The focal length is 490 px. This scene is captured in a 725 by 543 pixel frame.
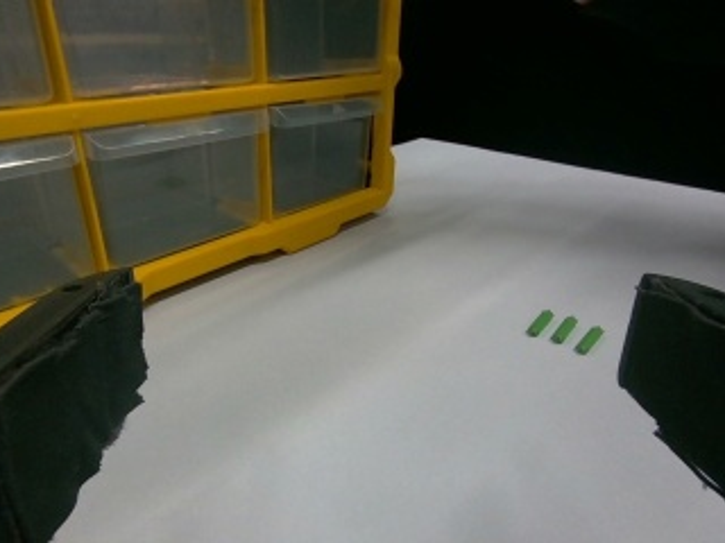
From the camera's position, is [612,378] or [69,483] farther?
[612,378]

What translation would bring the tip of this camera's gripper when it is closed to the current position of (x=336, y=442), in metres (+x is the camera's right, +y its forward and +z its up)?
(-0.014, 0.092, -0.064)

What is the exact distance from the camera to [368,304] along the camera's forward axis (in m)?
0.308

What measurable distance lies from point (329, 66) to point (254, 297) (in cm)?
17.6

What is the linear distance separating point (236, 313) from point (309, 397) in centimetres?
8.6

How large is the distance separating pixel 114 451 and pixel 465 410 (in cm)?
15.2

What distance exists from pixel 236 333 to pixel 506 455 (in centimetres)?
15.1

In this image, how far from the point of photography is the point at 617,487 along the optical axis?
0.639 ft

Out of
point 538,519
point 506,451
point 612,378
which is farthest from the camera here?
point 612,378

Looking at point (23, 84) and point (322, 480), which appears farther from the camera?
point (23, 84)

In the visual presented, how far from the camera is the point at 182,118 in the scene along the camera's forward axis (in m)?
0.271

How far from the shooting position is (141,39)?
24.9 centimetres

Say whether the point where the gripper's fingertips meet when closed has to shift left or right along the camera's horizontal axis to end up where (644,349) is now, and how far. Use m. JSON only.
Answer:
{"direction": "right", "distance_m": 0.045}

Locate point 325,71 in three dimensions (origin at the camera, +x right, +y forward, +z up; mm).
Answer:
(-27, 351, 144)

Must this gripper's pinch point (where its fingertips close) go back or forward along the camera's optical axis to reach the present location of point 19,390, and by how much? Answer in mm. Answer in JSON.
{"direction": "back", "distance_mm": 56}

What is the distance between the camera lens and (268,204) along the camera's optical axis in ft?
1.135

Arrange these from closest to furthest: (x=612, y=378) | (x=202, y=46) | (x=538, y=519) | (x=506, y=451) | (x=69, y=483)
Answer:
(x=69, y=483)
(x=538, y=519)
(x=506, y=451)
(x=612, y=378)
(x=202, y=46)

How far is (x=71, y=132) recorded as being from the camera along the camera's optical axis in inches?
9.01

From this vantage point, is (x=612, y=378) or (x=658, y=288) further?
(x=612, y=378)

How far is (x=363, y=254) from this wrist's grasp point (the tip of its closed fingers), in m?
0.260

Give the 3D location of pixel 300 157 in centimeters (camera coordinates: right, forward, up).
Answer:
(-4.6, 36.2, 8.4)

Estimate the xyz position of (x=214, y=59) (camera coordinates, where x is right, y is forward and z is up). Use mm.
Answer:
(-87, 284, 125)

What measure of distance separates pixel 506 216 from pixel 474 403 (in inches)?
10.43

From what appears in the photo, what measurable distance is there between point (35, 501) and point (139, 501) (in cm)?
13.4

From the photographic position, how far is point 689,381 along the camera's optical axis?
0.078m

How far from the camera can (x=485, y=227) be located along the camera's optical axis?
0.430 metres

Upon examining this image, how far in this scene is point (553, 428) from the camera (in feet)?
0.725
